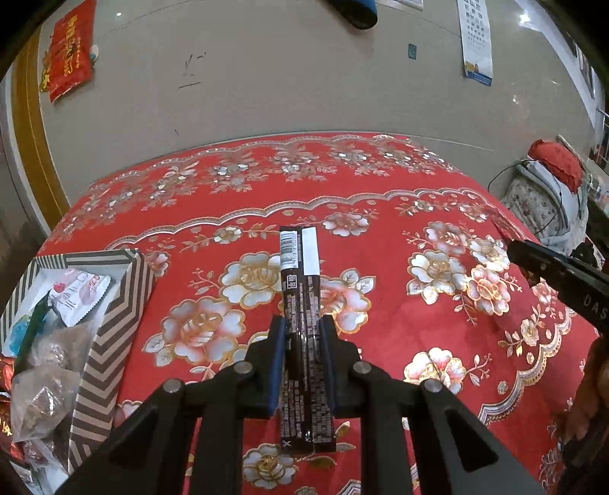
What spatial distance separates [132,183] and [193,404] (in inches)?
17.38

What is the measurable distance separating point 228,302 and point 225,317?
1.3 centimetres

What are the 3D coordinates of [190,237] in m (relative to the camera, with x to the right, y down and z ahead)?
(-0.113, -0.026, 0.219)

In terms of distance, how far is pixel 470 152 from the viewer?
62.8 cm

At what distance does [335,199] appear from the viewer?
26.5 centimetres

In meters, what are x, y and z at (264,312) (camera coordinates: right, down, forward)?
(-0.025, 0.035, 0.158)

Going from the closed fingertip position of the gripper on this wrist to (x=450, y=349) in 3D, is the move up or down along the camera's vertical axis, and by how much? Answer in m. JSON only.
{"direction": "down", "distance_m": 0.027}

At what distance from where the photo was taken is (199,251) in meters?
0.20

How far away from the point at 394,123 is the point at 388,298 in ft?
1.90

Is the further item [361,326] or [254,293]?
[254,293]

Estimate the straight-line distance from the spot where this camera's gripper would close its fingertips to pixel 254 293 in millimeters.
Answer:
54

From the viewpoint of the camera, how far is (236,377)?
7.1 cm

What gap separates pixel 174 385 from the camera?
62 mm

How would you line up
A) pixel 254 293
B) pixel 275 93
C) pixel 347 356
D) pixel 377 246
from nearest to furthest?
pixel 347 356 → pixel 254 293 → pixel 377 246 → pixel 275 93

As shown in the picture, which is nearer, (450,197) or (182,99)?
(450,197)

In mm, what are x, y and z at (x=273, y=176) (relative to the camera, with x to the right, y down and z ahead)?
(-38, -122, 314)

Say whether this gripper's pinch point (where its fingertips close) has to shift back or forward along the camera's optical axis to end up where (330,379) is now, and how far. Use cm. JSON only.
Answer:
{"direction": "back", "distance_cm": 5.6}

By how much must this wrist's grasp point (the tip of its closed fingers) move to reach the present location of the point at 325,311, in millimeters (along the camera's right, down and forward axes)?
(18, 0, 29)

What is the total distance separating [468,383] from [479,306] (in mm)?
73

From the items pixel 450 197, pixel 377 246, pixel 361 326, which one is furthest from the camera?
pixel 450 197

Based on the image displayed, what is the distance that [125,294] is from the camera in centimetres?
12.7

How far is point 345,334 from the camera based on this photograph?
0.15 metres

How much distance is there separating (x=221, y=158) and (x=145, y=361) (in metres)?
0.36

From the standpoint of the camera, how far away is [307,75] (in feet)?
1.33

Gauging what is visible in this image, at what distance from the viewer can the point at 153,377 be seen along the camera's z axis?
0.385ft

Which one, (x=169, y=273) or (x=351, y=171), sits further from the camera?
(x=351, y=171)

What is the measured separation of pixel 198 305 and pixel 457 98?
0.86 m
